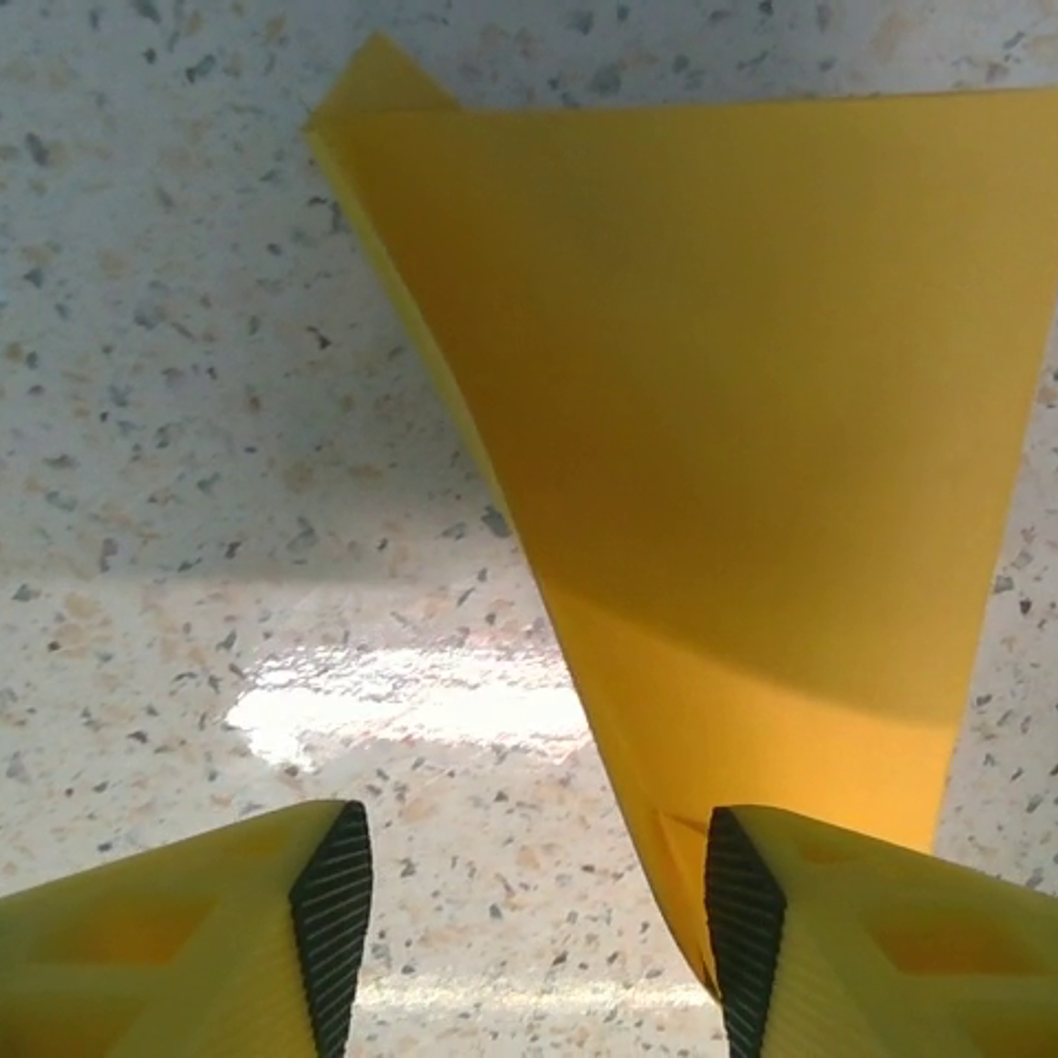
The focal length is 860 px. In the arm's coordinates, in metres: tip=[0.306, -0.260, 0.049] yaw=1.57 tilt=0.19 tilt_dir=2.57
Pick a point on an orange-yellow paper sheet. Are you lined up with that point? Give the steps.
Orange-yellow paper sheet: pixel (730, 340)
Spot straight below the gripper: (514, 677)
Offset right in the picture ≈ 0.029 m
Offset up in the picture ≈ 0.050 m
Picture right, in the arm's axes = (cos(yaw), sin(yaw)) = (cos(1.57), sin(1.57)) = (0.001, 1.000)
Picture up, in the arm's axes = (-sin(yaw), cos(yaw)) = (-1.000, 0.001)
Move = offset right × picture right + offset up × picture up = 0.029 × (0.001, 1.000) + 0.050 × (-1.000, 0.001) = (-0.050, 0.029) m
New position = tip + move = (0.306, -0.260) + (-0.050, 0.029) = (0.256, -0.231) m
Distance to move = √((-0.050)² + 0.029²) = 0.058 m
Lined up (within 0.02 m)? 0.058 ≥ 0.02, so no
